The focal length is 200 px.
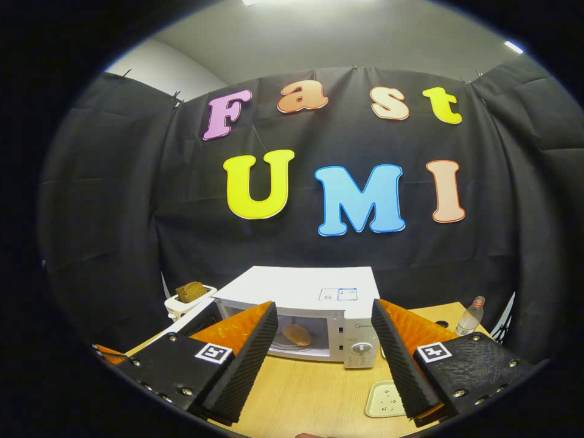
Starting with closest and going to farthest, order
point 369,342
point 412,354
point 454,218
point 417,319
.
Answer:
point 412,354, point 417,319, point 369,342, point 454,218

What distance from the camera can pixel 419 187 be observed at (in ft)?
2.01

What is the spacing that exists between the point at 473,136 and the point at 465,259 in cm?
65.0

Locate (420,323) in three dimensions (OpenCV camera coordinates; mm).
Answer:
(77, 75, 84)

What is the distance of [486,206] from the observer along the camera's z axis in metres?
0.51

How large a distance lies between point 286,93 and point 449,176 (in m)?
0.83

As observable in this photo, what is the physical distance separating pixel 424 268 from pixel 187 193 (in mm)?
1103

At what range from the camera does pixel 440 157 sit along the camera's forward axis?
22.75 inches

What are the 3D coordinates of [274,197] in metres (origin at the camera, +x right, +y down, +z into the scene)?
(-0.071, -0.095, 0.754)

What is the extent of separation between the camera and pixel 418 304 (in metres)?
0.62

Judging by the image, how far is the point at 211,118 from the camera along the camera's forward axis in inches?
31.57

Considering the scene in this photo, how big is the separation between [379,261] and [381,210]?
0.22 metres

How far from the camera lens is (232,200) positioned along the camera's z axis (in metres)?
0.79

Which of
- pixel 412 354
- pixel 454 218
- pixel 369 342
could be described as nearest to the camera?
pixel 412 354

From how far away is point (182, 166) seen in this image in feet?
2.74

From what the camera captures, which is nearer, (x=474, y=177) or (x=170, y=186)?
(x=474, y=177)

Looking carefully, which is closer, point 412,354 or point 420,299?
point 412,354

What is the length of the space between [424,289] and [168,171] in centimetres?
137.0

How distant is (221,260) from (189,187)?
0.41m

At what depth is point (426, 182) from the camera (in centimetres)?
60.3

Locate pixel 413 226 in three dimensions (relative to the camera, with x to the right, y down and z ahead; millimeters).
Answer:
(450, 31, 625)

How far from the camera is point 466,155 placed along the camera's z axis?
21.06 inches
